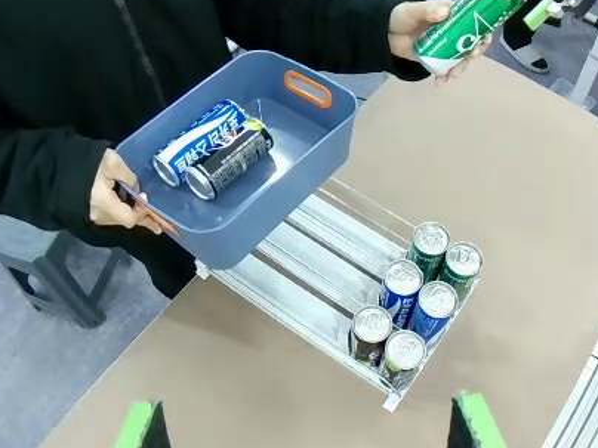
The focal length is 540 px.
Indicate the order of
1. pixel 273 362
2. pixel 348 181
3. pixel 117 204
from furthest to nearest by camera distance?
1. pixel 348 181
2. pixel 273 362
3. pixel 117 204

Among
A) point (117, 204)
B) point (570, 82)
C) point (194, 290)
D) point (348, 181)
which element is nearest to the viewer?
point (117, 204)

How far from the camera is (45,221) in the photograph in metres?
0.610

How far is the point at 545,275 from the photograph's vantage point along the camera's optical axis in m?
0.820

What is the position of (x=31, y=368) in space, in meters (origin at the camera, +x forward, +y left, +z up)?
(1.687, 0.955, -0.509)

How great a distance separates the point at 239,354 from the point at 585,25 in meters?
2.732

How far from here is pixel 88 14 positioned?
59.7 centimetres

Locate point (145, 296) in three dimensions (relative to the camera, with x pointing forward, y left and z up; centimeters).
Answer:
(181.9, 54.2, -25.4)

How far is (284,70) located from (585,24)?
2.579 metres

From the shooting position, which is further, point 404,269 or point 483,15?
point 404,269

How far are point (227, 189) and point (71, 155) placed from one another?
20.1cm

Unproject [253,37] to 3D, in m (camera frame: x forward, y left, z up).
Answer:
(0.781, 0.070, 0.286)

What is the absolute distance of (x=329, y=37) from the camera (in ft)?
2.254

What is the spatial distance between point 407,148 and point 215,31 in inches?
16.31

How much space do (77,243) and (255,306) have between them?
1.335 metres

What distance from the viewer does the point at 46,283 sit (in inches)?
60.12

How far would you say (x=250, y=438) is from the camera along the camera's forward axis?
0.717 metres

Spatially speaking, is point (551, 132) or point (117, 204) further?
point (551, 132)

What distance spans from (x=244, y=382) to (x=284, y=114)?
0.394 m

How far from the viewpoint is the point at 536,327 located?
0.775 m

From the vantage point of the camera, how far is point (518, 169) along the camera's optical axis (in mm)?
931

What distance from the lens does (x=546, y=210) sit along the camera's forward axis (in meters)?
0.884
